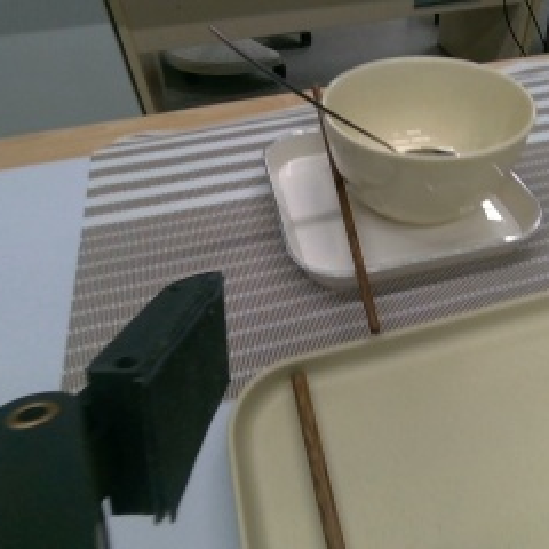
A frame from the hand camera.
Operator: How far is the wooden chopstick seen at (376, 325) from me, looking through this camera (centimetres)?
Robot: 23.1cm.
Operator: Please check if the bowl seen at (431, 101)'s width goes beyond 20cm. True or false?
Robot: False.
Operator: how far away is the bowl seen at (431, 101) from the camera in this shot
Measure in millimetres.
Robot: 329mm.
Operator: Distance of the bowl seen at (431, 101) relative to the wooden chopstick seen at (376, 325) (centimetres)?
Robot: 17.6cm.
